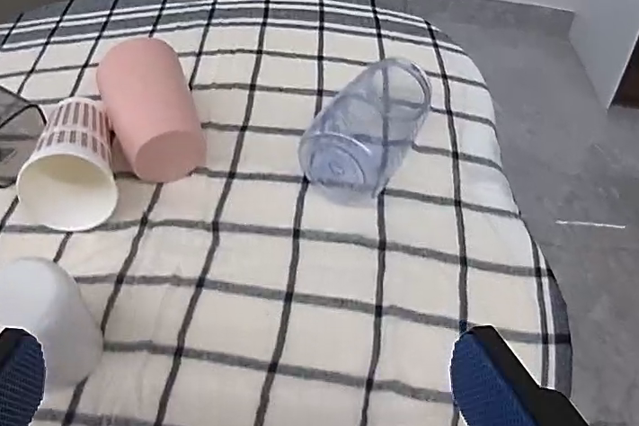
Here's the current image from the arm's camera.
If this photo were rotated 90 degrees clockwise, would the pink cup @ (141, 78) end up below or above the white cup @ (37, 297)?
=> Below
Using a depth slice that isolates whichever of the white cup @ (37, 297) and the pink cup @ (141, 78) is nearer, would the slice contain the pink cup @ (141, 78)?
=> No
In pixel coordinates with the origin at the top-left and y increasing downward, which has the larger y value: the pink cup @ (141, 78) or the white cup @ (37, 297)?
=> The white cup
For the white cup @ (37, 297) to have a smaller x coordinate than the pink cup @ (141, 78), which way must the x-axis increase across the image: right or left?
=> Right
